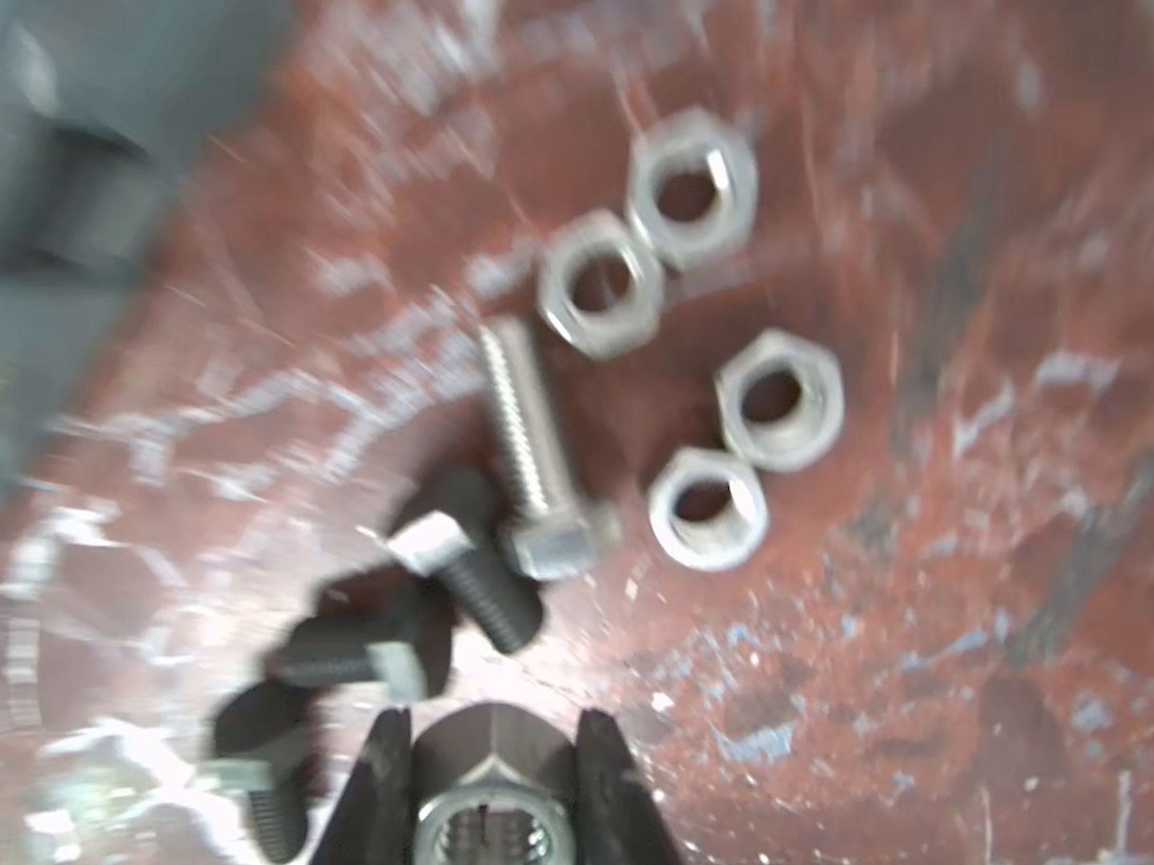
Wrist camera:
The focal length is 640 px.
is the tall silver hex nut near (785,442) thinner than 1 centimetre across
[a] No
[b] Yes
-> [a] No
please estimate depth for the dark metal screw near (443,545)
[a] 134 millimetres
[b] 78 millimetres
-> [a] 134 millimetres
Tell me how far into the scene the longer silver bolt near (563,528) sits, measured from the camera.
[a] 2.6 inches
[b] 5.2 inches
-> [b] 5.2 inches
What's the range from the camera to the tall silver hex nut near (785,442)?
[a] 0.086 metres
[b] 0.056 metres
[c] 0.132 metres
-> [c] 0.132 metres
